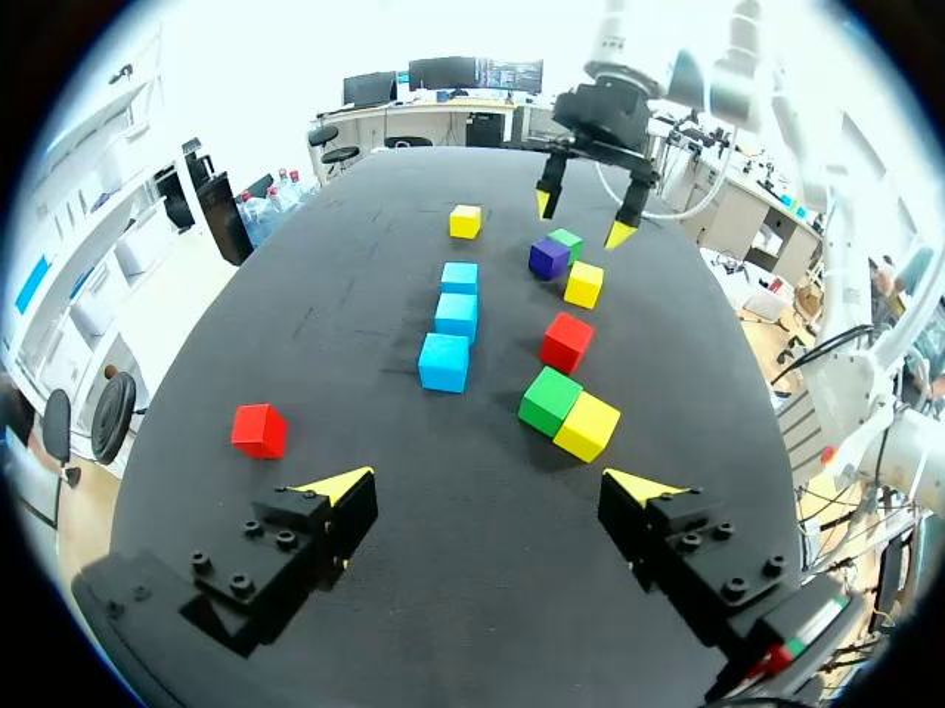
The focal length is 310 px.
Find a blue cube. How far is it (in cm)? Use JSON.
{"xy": [445, 354], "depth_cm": 21.1}
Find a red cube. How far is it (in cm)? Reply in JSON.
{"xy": [569, 335], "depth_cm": 22.7}
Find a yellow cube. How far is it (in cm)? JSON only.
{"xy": [588, 427], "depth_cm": 18.3}
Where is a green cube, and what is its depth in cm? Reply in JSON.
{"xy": [550, 398], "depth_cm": 19.4}
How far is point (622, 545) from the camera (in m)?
0.078
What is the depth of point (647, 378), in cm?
24.3
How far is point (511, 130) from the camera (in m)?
1.946
